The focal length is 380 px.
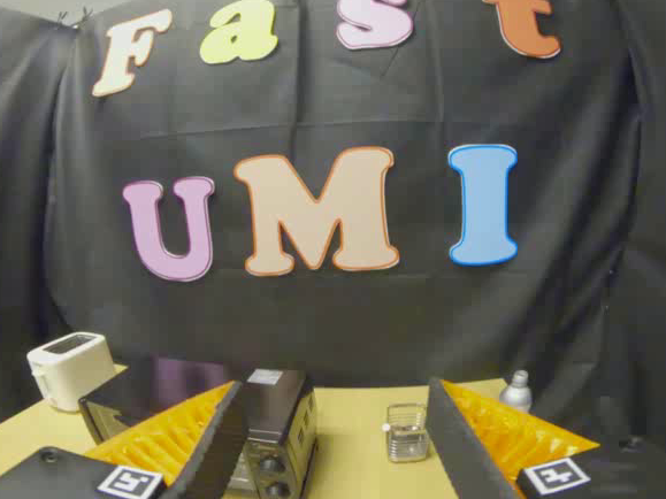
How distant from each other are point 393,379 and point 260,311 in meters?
0.397

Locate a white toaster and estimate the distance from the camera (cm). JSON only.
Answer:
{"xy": [70, 370], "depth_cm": 68.9}

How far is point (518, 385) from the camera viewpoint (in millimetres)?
544

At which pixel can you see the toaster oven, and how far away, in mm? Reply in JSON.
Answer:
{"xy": [270, 436], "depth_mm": 434}

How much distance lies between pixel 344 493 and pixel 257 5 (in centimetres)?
130.5

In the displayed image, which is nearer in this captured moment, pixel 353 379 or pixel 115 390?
pixel 115 390

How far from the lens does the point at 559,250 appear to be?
78.2cm

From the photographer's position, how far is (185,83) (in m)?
0.874

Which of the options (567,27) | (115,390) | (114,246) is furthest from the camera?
(114,246)

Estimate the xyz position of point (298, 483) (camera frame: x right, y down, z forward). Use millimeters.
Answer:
(-52, 390, 444)

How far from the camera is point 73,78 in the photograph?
901 millimetres

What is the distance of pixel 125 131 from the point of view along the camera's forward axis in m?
0.923

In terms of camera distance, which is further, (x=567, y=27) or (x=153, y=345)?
(x=153, y=345)

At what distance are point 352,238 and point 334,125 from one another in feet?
0.995

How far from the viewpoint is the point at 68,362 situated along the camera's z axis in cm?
68.8

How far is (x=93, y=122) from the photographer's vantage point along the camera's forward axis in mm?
933

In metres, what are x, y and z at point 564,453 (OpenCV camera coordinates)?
(0.066, 0.069, 0.078)

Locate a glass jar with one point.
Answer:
(407, 431)

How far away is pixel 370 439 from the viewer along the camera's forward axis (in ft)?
2.246

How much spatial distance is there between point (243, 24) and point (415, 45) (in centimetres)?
46.8
